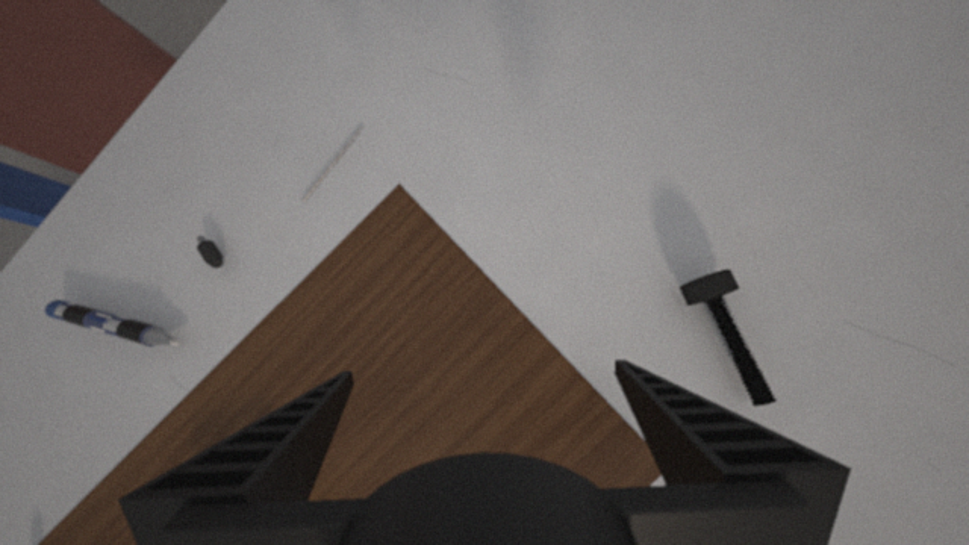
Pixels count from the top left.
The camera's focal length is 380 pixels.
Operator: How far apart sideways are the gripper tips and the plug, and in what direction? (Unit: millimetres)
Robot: left 204 millimeters
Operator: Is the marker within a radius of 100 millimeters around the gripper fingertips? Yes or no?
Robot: no
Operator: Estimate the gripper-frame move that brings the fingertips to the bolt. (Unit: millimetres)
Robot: right 111 millimeters, then up 9 millimeters, then forward 50 millimeters
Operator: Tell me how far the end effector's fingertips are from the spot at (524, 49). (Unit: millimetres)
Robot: 232 millimeters
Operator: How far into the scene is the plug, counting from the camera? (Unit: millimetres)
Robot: 287 millimeters
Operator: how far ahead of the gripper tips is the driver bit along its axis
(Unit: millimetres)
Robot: 178 millimeters
